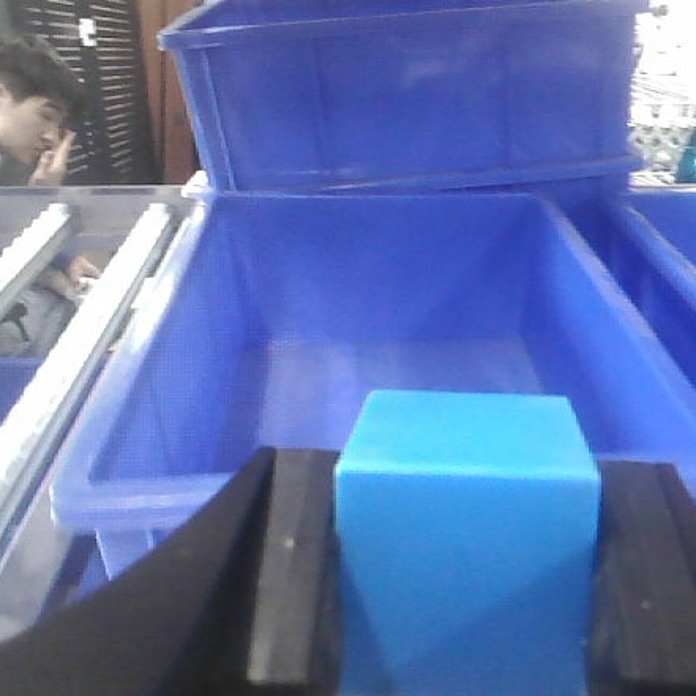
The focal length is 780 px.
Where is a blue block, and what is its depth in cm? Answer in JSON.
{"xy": [466, 493], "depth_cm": 9.9}
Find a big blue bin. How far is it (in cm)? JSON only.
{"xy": [311, 95], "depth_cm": 76.7}
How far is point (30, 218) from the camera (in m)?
1.212
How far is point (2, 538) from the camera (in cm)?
51.9
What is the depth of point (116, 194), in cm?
122.7
